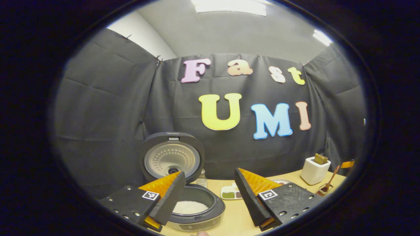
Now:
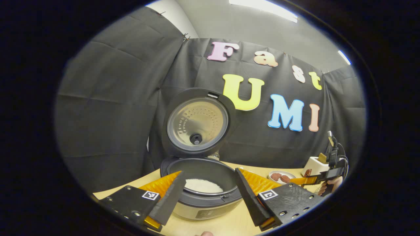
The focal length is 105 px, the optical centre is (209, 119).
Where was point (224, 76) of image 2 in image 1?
[200, 98]
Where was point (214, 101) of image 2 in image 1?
[177, 142]
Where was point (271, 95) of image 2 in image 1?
[252, 106]
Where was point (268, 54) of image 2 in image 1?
[242, 61]
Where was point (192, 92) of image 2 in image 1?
[157, 139]
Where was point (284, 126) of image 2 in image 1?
[272, 134]
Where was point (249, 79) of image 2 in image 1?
[225, 95]
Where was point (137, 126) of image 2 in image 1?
[130, 159]
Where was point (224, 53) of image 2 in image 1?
[197, 72]
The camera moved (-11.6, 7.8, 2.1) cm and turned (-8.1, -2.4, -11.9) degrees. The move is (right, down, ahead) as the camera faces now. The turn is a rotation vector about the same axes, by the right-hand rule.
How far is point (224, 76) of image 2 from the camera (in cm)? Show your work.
In image 1: (200, 98)
Lens distortion: too large to triangulate
Depth ~ 82.6 cm
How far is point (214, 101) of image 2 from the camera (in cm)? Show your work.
In image 1: (177, 142)
Lens distortion: too large to triangulate
Depth ~ 31.1 cm
